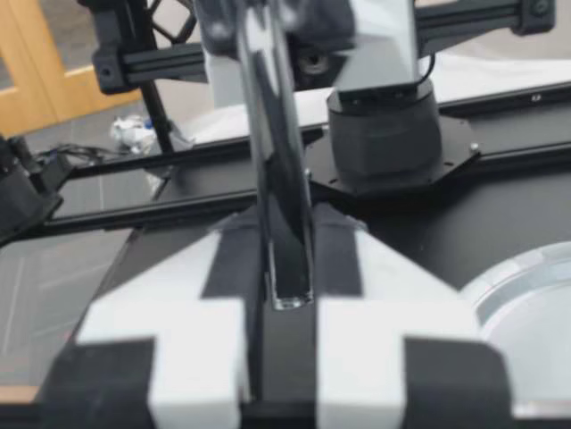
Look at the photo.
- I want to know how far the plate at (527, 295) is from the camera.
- 45.0 cm
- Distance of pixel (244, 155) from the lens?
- 84.0 cm
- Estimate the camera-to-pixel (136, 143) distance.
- 320.5 cm
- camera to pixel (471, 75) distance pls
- 88.4 cm
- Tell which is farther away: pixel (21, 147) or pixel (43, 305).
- pixel (43, 305)
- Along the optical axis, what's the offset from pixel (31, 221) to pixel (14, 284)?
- 125.1 cm
